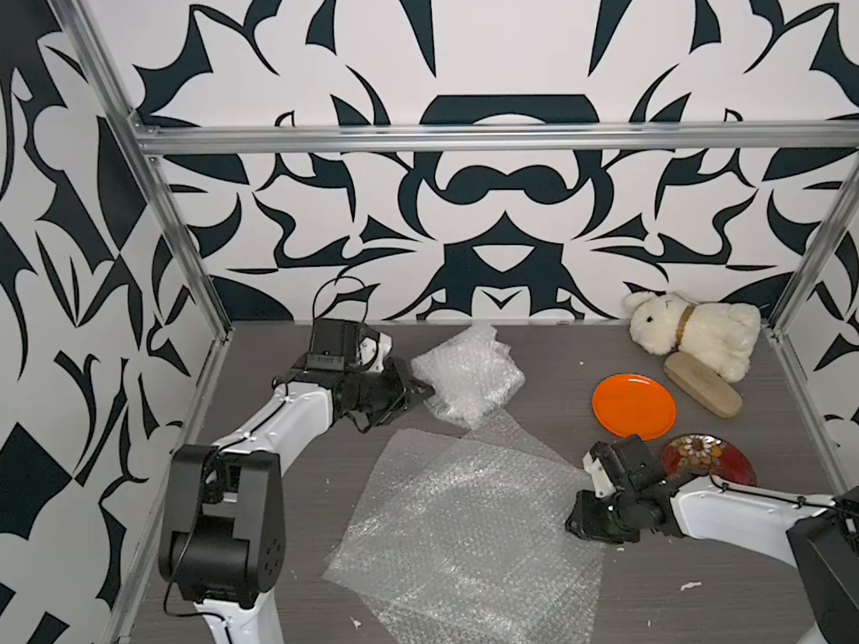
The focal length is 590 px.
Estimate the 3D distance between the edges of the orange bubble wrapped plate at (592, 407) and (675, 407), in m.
0.153
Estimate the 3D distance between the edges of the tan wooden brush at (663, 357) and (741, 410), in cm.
16.9
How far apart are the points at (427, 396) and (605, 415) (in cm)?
35.0
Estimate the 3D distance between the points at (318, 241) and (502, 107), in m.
0.426
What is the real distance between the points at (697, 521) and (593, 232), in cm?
64.0
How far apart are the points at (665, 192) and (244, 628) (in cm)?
93.7
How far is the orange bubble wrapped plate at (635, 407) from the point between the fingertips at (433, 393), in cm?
39.1
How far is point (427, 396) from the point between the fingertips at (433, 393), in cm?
2.6
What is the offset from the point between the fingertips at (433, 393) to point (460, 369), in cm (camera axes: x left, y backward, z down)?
-4.4, 1.4, -3.8
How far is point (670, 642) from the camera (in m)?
0.836
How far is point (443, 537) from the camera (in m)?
0.925
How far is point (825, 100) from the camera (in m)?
0.920
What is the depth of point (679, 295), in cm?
116.2
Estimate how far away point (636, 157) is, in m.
0.995
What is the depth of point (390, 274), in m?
1.178
